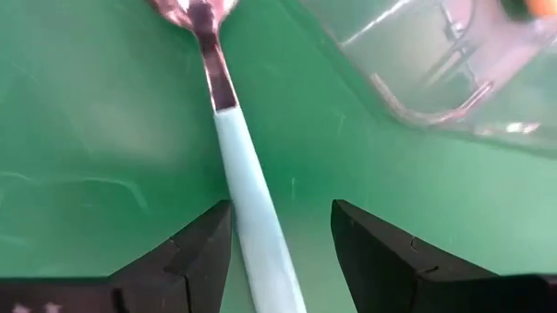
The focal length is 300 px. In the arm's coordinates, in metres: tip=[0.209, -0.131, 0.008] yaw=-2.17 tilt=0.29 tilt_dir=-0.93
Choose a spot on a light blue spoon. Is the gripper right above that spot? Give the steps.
Light blue spoon: pixel (243, 185)
Going straight down, the gripper lands at: (282, 205)
Error right in the image ~ -0.017 m
Error up in the image ~ 0.010 m
Image right, in the arm's axes = (cos(yaw), sin(yaw)) = (cos(-2.17), sin(-2.17)) = (-0.564, -0.826)
Image up, in the arm's axes = (-sin(yaw), cos(yaw)) = (0.826, -0.564)
Move = error right * image right + error up * image up = -0.017 * (-0.564, -0.826) + 0.010 * (0.826, -0.564) = (0.018, 0.008) m
Target = tip + move = (0.209, -0.131) + (0.018, 0.008) = (0.227, -0.123) m
Length of the move = sqrt(0.018**2 + 0.008**2) = 0.01970 m
Lined up (within 0.02 m)? 0.01970 < 0.02, so yes
